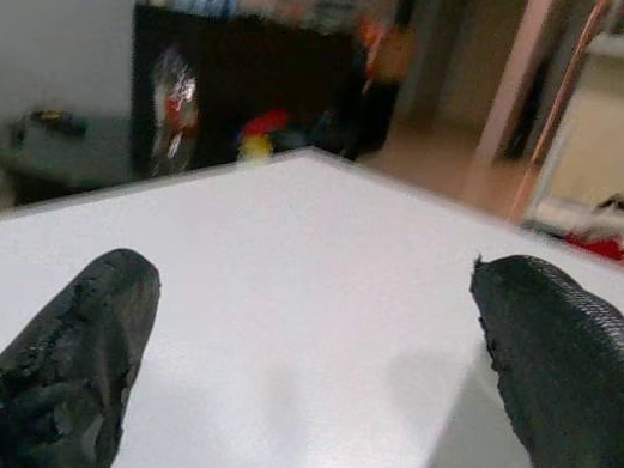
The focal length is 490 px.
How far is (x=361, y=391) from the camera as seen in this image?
0.928 ft

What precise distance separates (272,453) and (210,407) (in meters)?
0.04

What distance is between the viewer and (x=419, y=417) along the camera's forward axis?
0.900ft

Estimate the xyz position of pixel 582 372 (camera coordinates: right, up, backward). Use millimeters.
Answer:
(37, -19, -68)

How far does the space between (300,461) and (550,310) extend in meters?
0.19

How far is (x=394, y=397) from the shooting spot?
0.932 feet

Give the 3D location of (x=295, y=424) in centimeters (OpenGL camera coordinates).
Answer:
(-0.9, -10.0, -25.2)

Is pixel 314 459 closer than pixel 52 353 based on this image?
No

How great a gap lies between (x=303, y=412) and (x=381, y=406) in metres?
0.05

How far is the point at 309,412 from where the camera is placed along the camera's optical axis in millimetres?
261

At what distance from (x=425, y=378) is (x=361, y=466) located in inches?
3.35

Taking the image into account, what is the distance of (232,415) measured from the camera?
0.25 m

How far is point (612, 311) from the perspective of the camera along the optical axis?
0.242 ft

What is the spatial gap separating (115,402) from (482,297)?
0.07 meters

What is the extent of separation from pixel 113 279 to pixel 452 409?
254 millimetres

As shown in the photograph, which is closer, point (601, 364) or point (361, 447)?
point (601, 364)

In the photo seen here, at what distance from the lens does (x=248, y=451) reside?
23.0 cm

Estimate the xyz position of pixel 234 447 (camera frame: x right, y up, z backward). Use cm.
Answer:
(-3.8, -10.4, -23.1)

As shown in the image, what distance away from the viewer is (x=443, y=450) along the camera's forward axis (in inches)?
10.07

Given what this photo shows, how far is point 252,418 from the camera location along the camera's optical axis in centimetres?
24.9
